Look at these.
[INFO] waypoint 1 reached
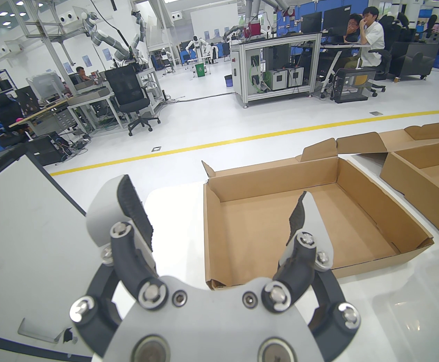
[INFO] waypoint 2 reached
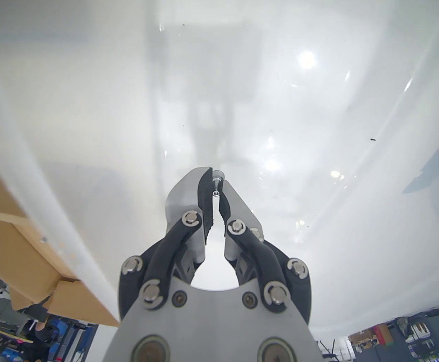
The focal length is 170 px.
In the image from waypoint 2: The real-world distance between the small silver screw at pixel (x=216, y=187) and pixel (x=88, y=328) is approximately 18 ft.
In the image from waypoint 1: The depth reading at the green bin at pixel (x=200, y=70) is 18 ft.
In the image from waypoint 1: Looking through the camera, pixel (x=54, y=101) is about 10 ft away.
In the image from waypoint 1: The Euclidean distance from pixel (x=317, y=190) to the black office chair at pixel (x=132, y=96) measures 11 ft.
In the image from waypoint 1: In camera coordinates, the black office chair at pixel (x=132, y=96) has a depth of 9 ft.
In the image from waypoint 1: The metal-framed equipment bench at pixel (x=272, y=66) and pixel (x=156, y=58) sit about 16 ft from each other.
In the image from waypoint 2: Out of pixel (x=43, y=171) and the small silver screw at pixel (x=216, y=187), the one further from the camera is pixel (x=43, y=171).
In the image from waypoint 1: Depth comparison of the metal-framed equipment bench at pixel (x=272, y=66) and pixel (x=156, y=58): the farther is pixel (x=156, y=58).
